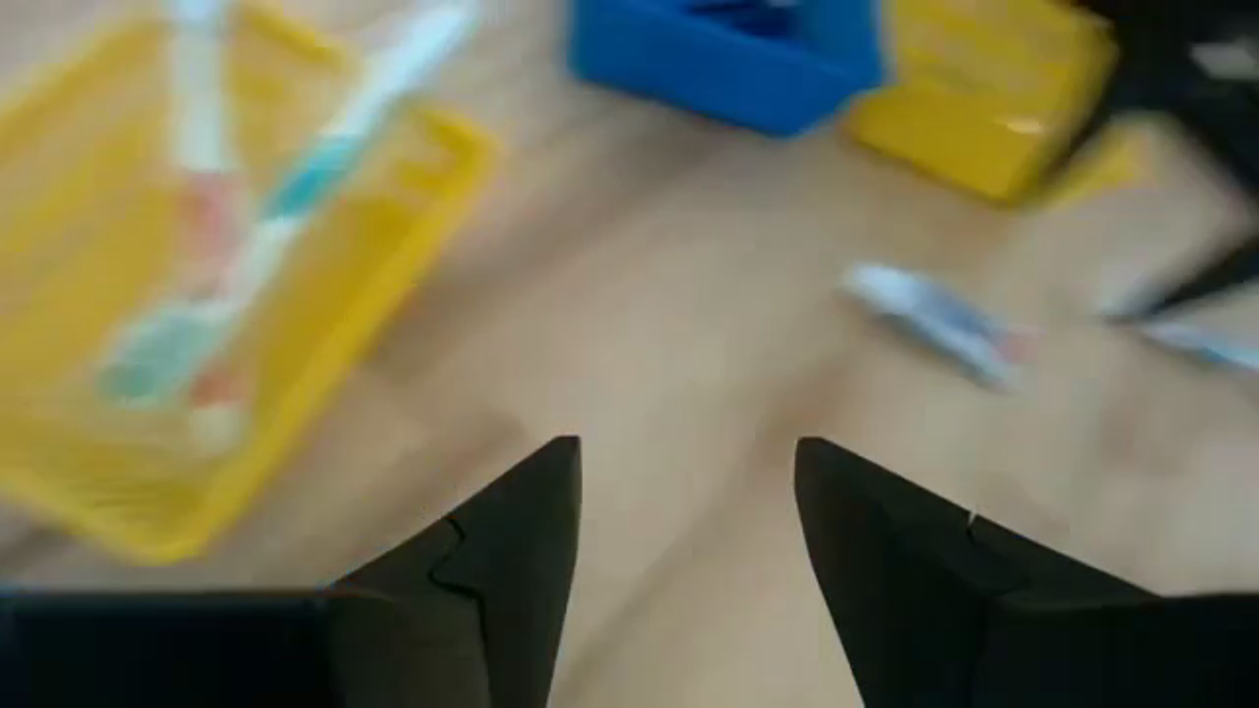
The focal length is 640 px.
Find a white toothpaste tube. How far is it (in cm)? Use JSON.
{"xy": [929, 311], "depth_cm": 29.9}
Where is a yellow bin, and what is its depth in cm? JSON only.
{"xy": [142, 494], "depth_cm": 15.6}
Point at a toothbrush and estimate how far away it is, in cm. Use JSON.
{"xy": [172, 343], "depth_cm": 17.7}
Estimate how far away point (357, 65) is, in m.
0.20
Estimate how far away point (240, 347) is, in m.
0.19
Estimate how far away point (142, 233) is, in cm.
19.7
